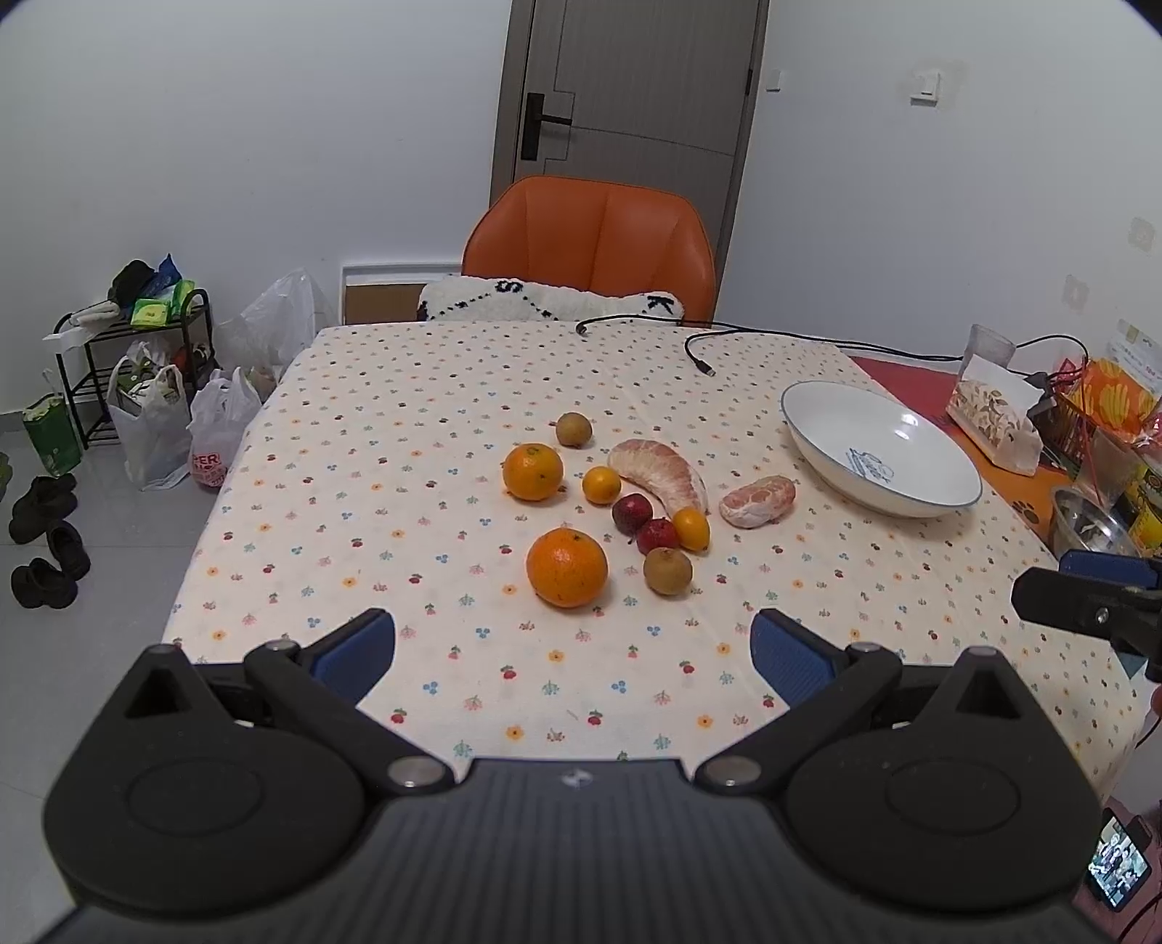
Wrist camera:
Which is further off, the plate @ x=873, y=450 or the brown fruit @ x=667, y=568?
The plate
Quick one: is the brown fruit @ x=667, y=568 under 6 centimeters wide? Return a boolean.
True
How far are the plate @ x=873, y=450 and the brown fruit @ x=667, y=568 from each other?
30.9 centimeters
